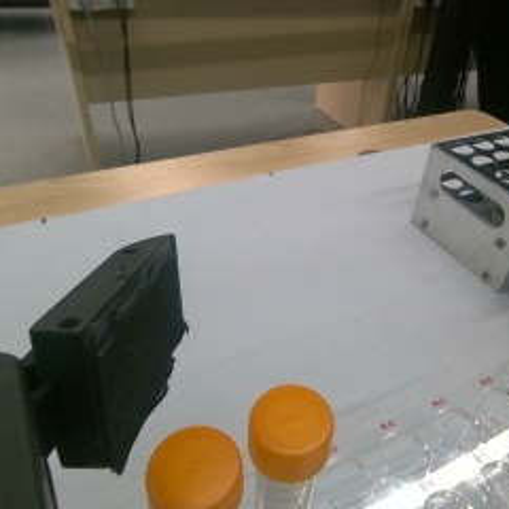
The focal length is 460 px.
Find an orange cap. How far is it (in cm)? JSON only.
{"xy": [194, 469], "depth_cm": 9.9}
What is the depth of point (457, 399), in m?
0.179
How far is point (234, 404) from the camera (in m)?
0.249
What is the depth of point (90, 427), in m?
0.070
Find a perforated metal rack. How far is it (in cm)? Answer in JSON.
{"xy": [503, 198], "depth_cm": 31.2}
